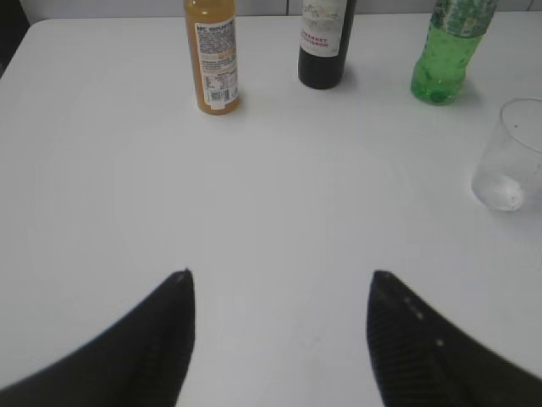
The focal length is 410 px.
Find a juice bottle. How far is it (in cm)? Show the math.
Pixel: (212, 55)
Opposite edges: (190, 58), (236, 56)
Size in the image = sqrt((236 - 190)**2 + (58 - 56)**2) = 46 px
Actual size ~ 5.0 cm
Depth = focal length * actual size / size in the image = 410 * 5.0 / 46 = 44.6 cm
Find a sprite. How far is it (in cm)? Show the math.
Pixel: (445, 51)
Opposite edges: (426, 38), (472, 55)
Size in the image = sqrt((472 - 426)**2 + (55 - 38)**2) = 49 px
Actual size ~ 5.4 cm
Depth = focal length * actual size / size in the image = 410 * 5.4 / 49 = 45.2 cm
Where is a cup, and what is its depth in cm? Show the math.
Pixel: (510, 156)
Opposite edges: (506, 103), (506, 211)
Size in the image = 211 - 103 = 108 px
Actual size ~ 10.8 cm
Depth = focal length * actual size / size in the image = 410 * 10.8 / 108 = 41.0 cm
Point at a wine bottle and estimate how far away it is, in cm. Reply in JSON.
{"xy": [323, 43], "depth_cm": 48.9}
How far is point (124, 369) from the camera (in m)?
0.07
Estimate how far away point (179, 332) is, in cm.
10.3
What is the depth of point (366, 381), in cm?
32.0
